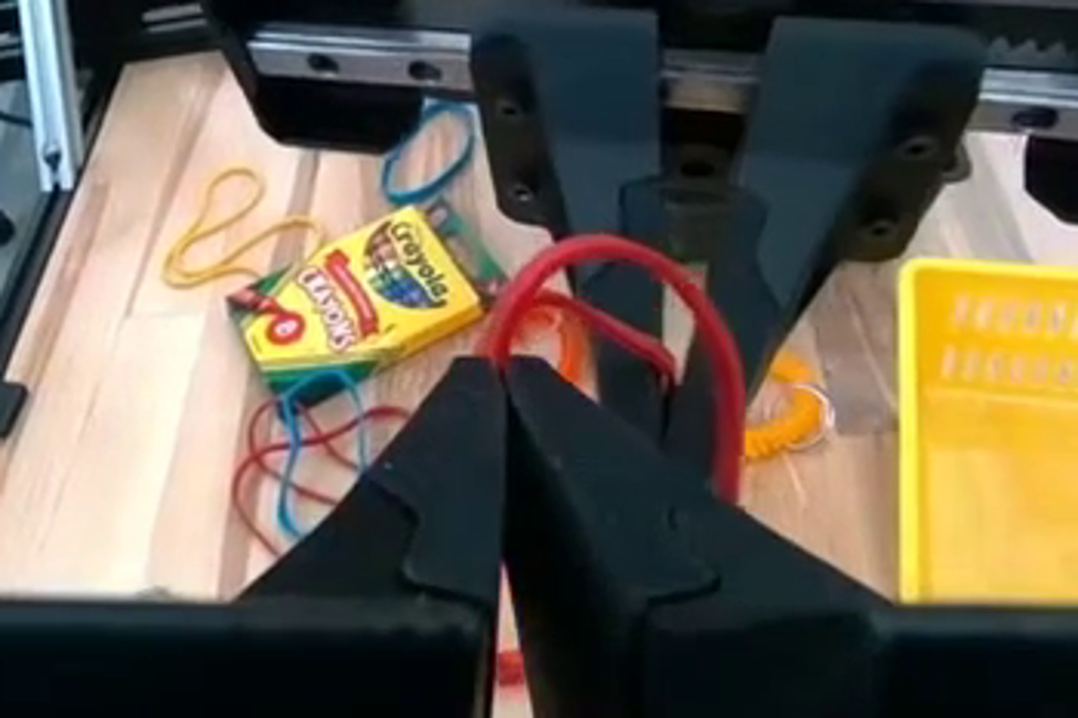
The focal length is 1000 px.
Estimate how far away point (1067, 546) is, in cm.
31.9
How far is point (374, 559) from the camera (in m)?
0.062
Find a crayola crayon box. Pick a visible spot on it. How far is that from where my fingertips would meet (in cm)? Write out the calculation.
Where the fingertips would meet: at (496, 397), depth ≈ 10.9 cm
Crayola crayon box: at (395, 285), depth ≈ 44.7 cm
Forward = object depth − fingertip depth = 44.7 − 10.9 = 33.8 cm
Right of the fingertips ≈ -1.2 cm
Down from the fingertips ≈ 0.7 cm
Distance = √(forward² + right² + down²) = √(33.8² + (-1.2)² + 0.7²) = 33.8 cm
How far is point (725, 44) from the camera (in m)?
0.167
